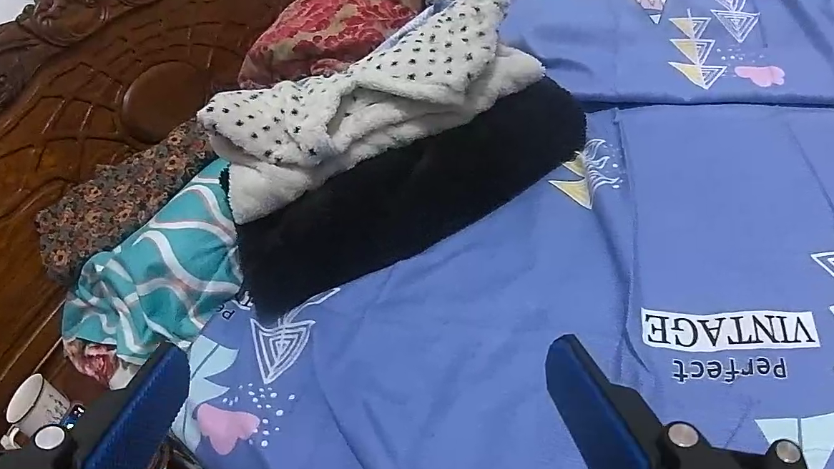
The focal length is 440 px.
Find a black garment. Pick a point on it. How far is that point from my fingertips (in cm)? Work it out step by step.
Where the fingertips would meet: pixel (363, 338), depth ≈ 13.1 cm
Black garment: pixel (395, 204), depth ≈ 48.8 cm
Ahead = object depth − fingertip depth = 48.8 − 13.1 = 35.7 cm
Right of the fingertips ≈ 3.6 cm
Down from the fingertips ≈ -5.6 cm
Distance = √(ahead² + right² + down²) = √(35.7² + 3.6² + (-5.6)²) = 36.3 cm
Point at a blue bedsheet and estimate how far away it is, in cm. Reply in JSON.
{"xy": [733, 246], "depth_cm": 30.0}
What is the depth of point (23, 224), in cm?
61.6
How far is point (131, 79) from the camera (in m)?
0.800
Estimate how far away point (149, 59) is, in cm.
83.3
